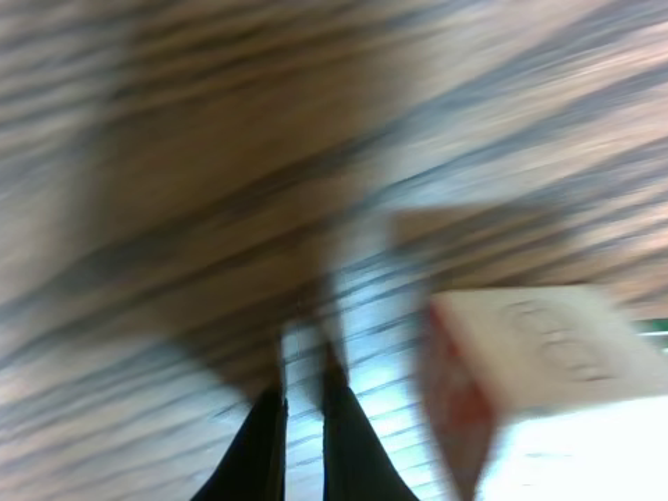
What distance separates point <320, 199> from point <448, 359>, in centimeters? Answer in JSON. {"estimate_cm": 3.4}
What is the depth value of point <448, 359>, in centimeters? Answer in JSON. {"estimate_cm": 7.8}
At what distance from the camera does point <320, 199> appear, in centimeters? Answer in JSON. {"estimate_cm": 7.4}
What's the distance from my viewpoint to point <416, 301>, in centimeters? Answer in JSON. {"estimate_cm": 8.6}
